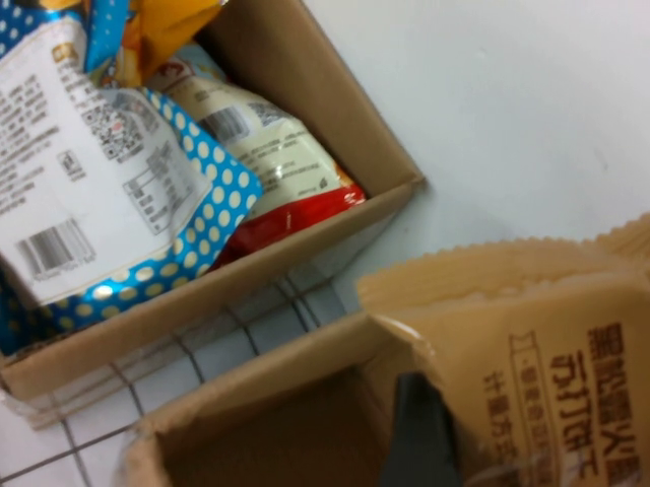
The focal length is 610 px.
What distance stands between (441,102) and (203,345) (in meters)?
0.202

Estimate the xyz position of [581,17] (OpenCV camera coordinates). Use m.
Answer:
(0.091, -0.085, 0.219)

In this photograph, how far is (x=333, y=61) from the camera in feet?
1.068

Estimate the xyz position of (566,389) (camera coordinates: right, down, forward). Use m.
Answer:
(0.041, 0.022, 0.105)

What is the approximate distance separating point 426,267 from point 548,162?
15.9 cm

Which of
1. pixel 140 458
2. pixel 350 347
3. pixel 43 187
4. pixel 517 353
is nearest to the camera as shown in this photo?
pixel 517 353

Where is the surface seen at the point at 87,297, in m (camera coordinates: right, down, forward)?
(-0.090, 0.016, 0.236)

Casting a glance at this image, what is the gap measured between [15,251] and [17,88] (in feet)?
0.199

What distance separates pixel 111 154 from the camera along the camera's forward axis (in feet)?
0.716

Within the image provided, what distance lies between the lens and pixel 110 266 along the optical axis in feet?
0.763

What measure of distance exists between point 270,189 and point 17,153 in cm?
12.3

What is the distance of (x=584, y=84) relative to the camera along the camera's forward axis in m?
0.227

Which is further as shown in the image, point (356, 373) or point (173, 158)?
point (356, 373)

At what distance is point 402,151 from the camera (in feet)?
1.026

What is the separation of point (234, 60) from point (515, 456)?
0.333 m

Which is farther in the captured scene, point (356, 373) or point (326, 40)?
point (356, 373)

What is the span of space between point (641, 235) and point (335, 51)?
0.243m

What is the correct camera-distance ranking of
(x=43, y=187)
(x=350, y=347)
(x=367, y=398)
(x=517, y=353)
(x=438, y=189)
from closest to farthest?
(x=517, y=353) → (x=43, y=187) → (x=350, y=347) → (x=438, y=189) → (x=367, y=398)

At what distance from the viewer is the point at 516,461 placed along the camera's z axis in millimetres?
105

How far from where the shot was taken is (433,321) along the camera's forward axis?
0.105 meters

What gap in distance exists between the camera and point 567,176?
0.245m

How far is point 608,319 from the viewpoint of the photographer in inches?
4.15

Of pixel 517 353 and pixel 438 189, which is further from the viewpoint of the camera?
pixel 438 189
